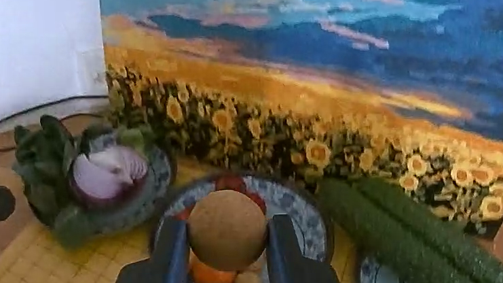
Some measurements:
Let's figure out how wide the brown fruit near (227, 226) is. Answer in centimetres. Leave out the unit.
2.3

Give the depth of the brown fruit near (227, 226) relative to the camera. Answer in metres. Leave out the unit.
0.113

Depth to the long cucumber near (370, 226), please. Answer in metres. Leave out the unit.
0.349

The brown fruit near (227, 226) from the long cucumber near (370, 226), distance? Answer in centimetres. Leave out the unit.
27.5

